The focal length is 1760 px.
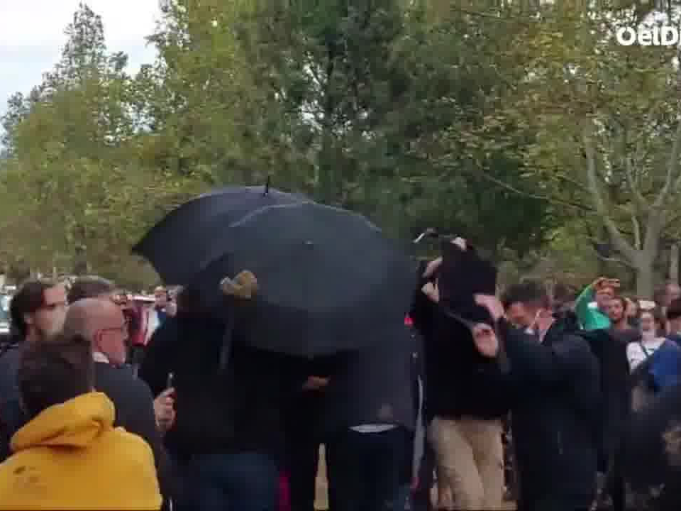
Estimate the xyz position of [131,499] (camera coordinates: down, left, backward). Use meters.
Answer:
(0.65, 0.56, -4.71)

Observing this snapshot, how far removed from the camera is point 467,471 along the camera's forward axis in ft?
34.2

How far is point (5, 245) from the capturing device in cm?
7333

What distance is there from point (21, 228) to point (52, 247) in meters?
3.26

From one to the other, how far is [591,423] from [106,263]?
2138 inches

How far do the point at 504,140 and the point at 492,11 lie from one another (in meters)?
2.93

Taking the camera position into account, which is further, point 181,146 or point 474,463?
point 181,146

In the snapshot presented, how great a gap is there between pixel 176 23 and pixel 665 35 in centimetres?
2395

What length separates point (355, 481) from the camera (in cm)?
846

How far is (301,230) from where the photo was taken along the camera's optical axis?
806 centimetres

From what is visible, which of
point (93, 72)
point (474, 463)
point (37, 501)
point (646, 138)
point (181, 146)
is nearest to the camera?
point (37, 501)

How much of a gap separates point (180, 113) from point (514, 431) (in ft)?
147

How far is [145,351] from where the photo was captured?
8.28 metres

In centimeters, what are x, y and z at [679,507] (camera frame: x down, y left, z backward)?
(72, -97, -505)

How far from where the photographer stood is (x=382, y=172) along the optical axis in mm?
41273

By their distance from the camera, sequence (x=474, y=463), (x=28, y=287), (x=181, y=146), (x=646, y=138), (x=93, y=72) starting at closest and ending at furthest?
(x=28, y=287), (x=474, y=463), (x=646, y=138), (x=181, y=146), (x=93, y=72)

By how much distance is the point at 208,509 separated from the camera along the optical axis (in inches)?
310

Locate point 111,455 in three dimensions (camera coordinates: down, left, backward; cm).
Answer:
(53, 61, -471)

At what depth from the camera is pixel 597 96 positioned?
111 feet

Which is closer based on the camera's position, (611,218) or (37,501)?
(37,501)

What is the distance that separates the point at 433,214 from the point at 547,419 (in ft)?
104

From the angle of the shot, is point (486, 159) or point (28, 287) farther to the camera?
point (486, 159)

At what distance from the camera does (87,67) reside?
70292mm
